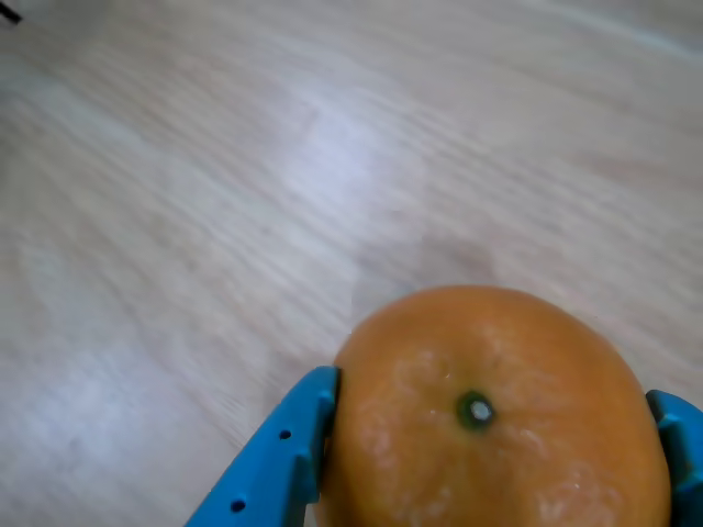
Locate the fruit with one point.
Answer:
(489, 412)

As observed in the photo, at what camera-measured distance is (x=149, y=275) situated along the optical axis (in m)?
0.170

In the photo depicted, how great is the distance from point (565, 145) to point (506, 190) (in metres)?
0.028

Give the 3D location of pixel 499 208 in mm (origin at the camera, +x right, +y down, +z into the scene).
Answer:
(70, -31, 149)

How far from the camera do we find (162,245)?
0.172 meters

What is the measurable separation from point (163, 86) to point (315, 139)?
0.278ft

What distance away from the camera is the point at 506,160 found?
15.2 centimetres

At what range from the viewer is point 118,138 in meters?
0.187

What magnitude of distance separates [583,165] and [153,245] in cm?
18.1

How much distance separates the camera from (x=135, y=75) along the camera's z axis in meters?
0.192

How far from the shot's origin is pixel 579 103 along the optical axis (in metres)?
0.151

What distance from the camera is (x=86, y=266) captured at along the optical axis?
176 mm

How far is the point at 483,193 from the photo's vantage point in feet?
0.496

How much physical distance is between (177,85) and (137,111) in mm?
23

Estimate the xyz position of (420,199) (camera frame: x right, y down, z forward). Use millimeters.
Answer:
(41, -36, 155)
